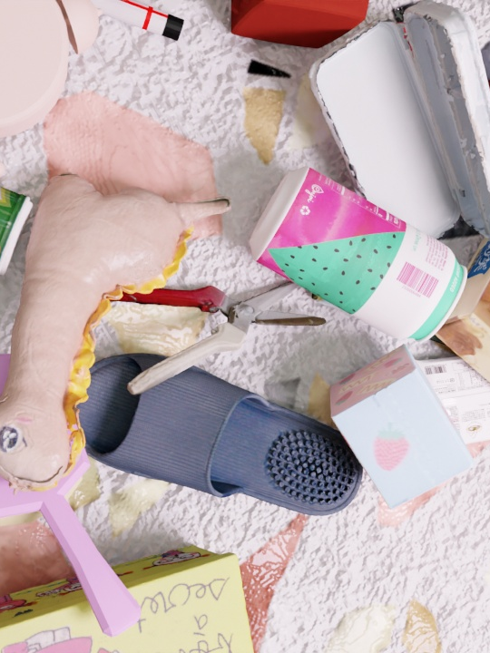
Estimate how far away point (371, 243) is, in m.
0.644
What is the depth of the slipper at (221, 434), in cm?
67.0
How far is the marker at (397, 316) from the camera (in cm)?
74.2
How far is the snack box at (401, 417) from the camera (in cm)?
68.7
